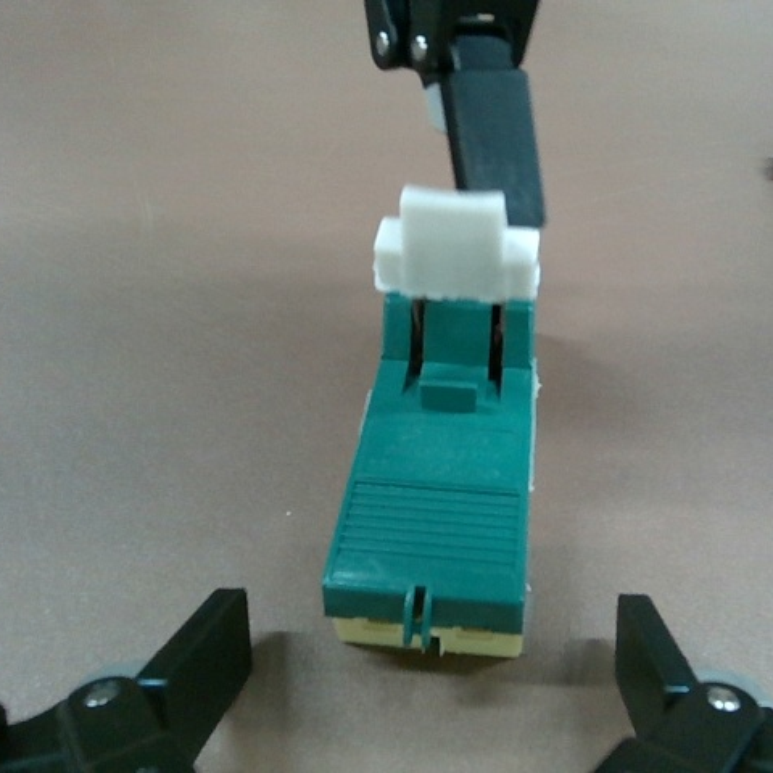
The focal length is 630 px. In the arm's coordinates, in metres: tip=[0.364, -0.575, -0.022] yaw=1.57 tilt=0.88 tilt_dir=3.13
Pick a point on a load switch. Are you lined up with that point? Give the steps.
Load switch: at (435, 467)
Going straight down, the gripper lands at: (432, 629)
Error right in the picture: about 0.002 m
Error up in the picture: about 0.021 m
Picture right, in the arm's axes = (cos(yaw), sin(yaw)) = (cos(1.57), sin(1.57)) = (0.001, 1.000)
Picture up, in the arm's axes = (-sin(yaw), cos(yaw)) = (-1.000, 0.001)
Move = error right * picture right + error up * picture up = 0.002 * (0.001, 1.000) + 0.021 * (-1.000, 0.001) = (-0.021, 0.002) m
Goal = tip + move = (0.364, -0.575) + (-0.021, 0.002) = (0.343, -0.573) m
Distance to move = sqrt((-0.021)^2 + 0.002^2) = 0.021 m
Lined up (within 0.02 m)? 0.021 >= 0.02, so no
